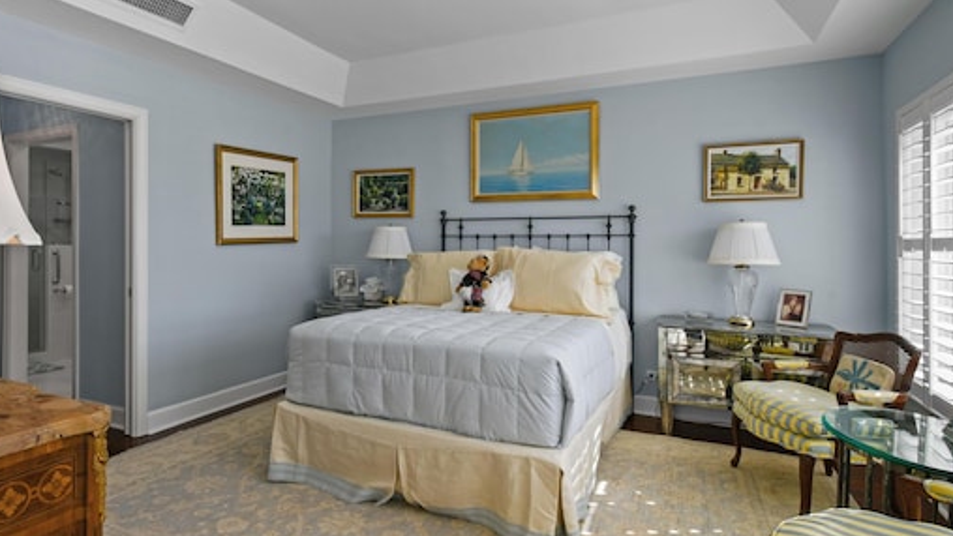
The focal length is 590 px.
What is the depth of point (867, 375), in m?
3.073
